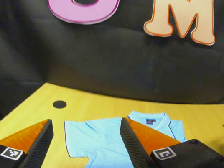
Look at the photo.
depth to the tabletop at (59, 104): 0.466 metres.
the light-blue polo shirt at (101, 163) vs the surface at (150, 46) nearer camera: The light-blue polo shirt at (101, 163).
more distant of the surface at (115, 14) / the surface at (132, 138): The surface at (115, 14).
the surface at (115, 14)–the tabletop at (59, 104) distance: 0.411 metres.
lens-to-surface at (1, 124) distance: 0.295 metres.
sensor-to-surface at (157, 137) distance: 0.110 metres.
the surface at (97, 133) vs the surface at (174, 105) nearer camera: The surface at (97, 133).
